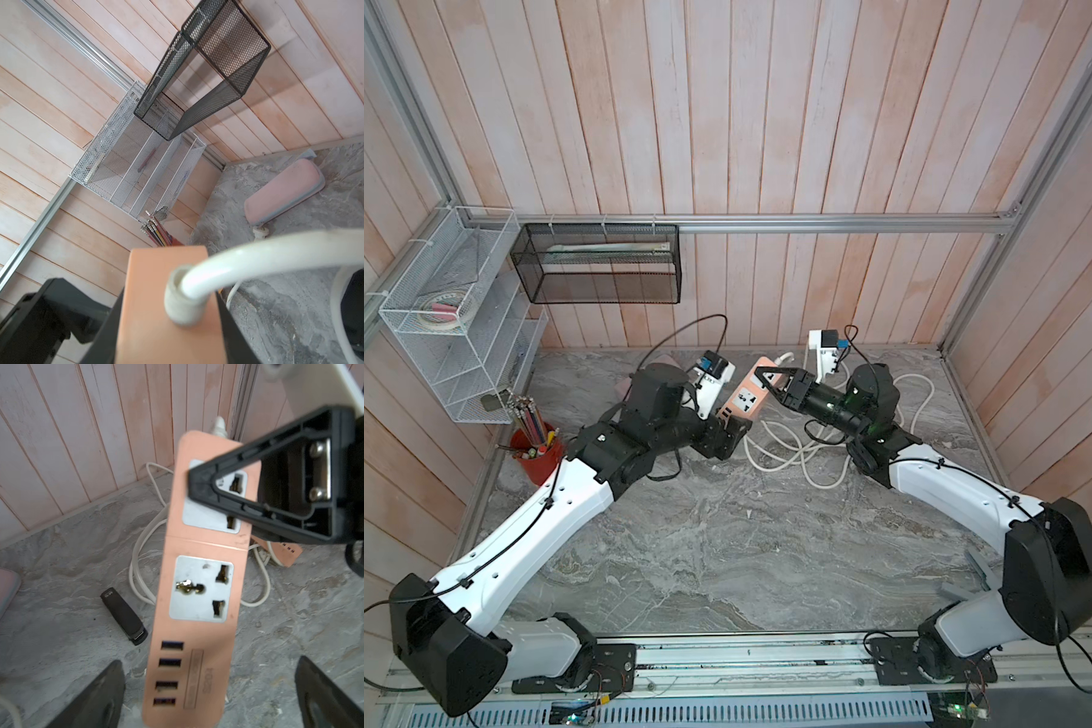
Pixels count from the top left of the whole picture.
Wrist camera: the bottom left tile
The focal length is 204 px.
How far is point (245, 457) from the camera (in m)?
0.104
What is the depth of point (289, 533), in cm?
11.1
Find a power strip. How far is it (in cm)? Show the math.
Pixel: (201, 553)
Opposite edges: (159, 577), (242, 589)
Size in pixels = sqrt((242 - 159)^2 + (589 - 577)^2) = 84 px
Physical size ≈ 4.6 cm
Distance = focal length * physical size / size in pixels = 204 * 4.6 / 84 = 11.2 cm
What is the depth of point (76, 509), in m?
0.499
